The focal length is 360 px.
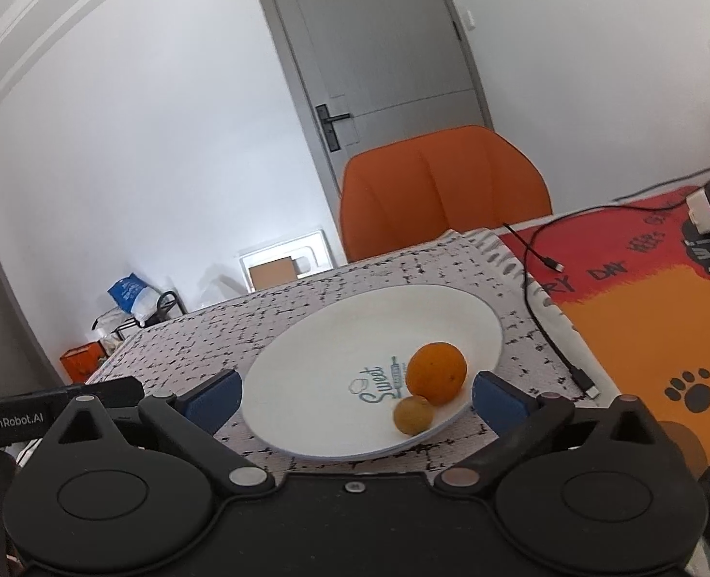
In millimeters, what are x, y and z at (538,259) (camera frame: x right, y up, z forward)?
(222, 35, 397)

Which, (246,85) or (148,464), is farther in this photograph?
(246,85)

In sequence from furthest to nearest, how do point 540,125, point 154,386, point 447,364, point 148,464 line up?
1. point 540,125
2. point 154,386
3. point 447,364
4. point 148,464

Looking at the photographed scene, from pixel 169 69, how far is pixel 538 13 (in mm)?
1719

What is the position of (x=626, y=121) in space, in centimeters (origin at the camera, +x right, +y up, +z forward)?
(66.6, 40.9, 62.7)

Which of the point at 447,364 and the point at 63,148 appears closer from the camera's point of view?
the point at 447,364

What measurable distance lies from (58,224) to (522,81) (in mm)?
2710

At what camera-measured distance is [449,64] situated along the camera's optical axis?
4.782 feet

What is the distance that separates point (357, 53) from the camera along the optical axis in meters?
1.450

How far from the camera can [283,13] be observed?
135.6 centimetres

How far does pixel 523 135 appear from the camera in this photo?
50.16 inches

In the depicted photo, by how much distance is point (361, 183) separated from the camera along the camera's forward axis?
0.760 metres

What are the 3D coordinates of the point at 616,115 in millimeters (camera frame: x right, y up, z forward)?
(663, 437, 659)

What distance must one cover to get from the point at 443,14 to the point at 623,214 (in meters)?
1.519

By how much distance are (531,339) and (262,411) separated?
0.221 metres

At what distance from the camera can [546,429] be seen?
69 mm

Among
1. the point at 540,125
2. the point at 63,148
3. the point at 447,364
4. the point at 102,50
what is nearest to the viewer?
the point at 447,364

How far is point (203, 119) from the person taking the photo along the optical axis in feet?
5.191

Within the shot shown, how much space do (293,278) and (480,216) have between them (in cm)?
122.1

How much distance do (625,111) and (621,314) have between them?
28.08 inches

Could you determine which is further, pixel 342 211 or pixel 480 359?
pixel 342 211

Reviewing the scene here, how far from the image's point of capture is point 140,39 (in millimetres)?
1370

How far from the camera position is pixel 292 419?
0.262 meters
